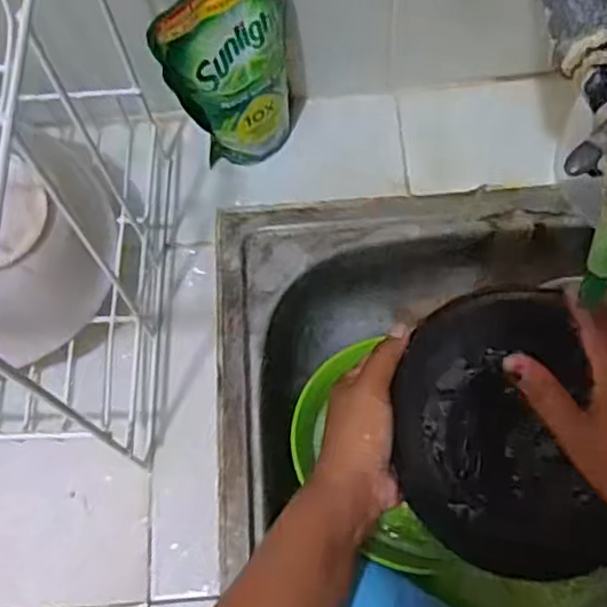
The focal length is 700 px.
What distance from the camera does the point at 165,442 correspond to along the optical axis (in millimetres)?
494

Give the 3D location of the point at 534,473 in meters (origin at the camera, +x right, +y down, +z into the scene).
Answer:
(0.135, 0.099, 0.412)

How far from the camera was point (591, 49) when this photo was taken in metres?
0.336

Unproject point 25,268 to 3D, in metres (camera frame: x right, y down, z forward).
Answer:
(-0.161, -0.021, 0.417)

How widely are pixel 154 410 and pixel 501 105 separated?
365mm

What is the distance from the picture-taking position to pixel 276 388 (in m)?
0.601

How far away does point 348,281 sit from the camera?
1.991 feet

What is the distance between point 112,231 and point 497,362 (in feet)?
0.872

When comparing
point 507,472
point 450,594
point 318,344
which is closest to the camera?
point 507,472

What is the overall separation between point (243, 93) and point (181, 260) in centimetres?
13.6

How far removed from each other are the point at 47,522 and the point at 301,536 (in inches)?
8.63

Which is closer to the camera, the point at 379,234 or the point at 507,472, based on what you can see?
the point at 507,472

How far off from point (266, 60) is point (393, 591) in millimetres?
370

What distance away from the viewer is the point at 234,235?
54.7 centimetres

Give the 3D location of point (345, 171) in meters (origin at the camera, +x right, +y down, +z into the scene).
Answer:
(0.034, -0.106, 0.557)

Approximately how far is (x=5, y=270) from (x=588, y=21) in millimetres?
339

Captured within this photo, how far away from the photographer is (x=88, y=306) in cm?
46.2

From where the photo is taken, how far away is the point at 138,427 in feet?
1.608

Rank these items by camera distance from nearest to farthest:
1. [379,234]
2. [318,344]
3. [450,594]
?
[450,594] < [379,234] < [318,344]

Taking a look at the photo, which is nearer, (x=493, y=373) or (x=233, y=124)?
(x=493, y=373)

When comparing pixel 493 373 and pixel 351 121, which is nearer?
pixel 493 373

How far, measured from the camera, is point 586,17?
13.22 inches

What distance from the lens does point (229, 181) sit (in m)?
0.559
